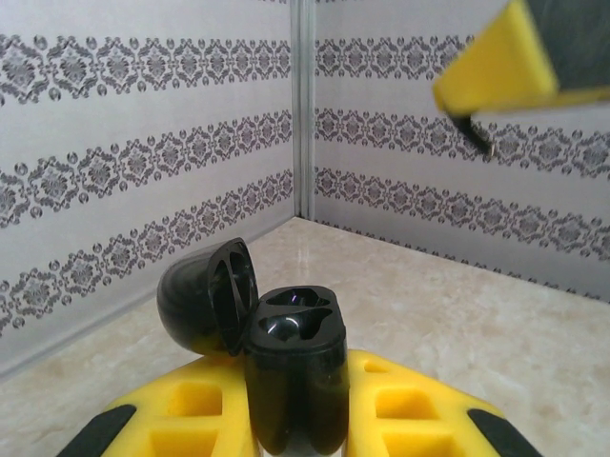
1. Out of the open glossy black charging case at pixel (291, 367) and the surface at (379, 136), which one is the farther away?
The surface at (379, 136)
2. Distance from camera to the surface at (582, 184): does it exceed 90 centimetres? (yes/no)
No
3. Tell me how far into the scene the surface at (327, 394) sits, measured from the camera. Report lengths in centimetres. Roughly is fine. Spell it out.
Seven centimetres
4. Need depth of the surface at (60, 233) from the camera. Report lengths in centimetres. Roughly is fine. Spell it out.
Forty-nine centimetres
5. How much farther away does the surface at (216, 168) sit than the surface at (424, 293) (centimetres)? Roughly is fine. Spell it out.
Ten centimetres
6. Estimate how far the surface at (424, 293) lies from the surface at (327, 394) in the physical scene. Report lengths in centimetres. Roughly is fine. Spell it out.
Fifty-seven centimetres
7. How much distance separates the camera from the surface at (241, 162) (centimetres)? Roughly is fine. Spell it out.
Seventy-four centimetres
